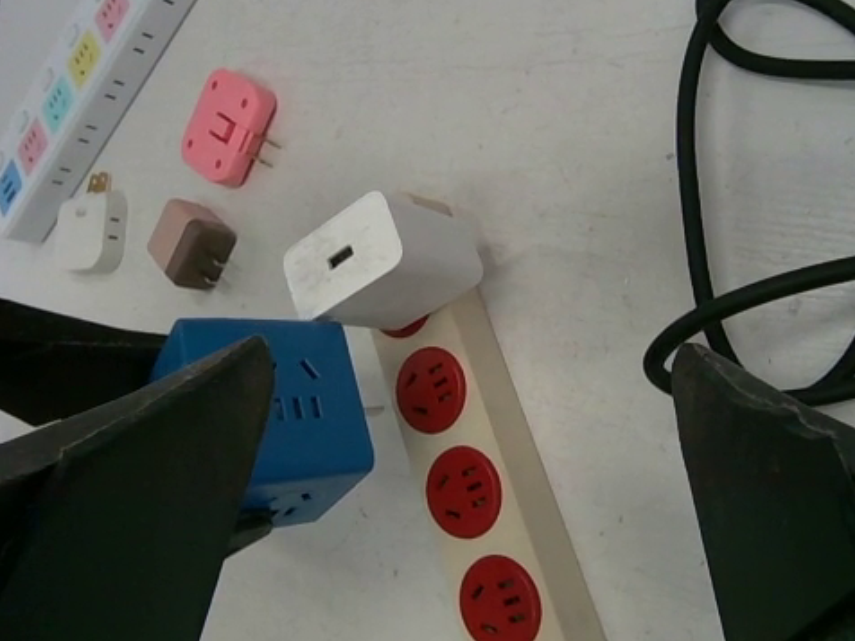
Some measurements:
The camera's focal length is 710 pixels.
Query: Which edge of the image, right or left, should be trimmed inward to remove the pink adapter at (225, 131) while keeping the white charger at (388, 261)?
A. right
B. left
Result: B
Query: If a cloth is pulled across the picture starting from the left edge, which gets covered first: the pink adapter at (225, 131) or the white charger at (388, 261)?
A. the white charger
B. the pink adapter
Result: B
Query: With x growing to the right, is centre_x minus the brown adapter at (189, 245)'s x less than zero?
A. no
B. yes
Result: A
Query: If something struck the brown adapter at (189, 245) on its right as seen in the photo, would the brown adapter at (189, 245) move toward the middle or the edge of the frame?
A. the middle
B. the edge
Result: B
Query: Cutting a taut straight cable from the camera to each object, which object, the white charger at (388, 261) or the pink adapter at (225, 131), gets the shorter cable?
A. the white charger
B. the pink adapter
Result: A
